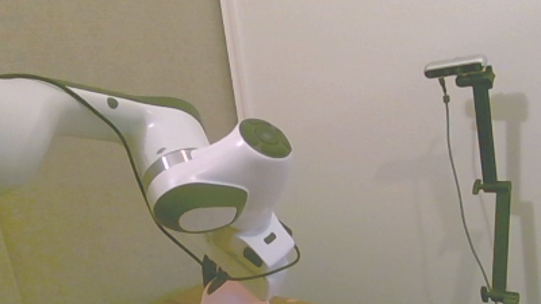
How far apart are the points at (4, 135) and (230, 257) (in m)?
0.378
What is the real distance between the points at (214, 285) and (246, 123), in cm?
31.9
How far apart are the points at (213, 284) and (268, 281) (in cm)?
15.1
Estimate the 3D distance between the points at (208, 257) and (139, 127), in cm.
25.1
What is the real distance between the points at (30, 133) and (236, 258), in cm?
35.8
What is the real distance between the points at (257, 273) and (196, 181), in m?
0.207
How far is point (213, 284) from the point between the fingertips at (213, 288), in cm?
3.2
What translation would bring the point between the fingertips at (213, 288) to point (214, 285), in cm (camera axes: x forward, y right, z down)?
-3.0, 0.6, -0.8
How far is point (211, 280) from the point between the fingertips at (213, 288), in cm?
3.6
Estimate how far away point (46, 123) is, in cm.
49.7
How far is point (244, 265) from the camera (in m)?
0.759
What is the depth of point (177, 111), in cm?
65.2
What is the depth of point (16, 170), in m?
0.464
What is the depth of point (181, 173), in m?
0.592
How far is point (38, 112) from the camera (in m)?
0.485
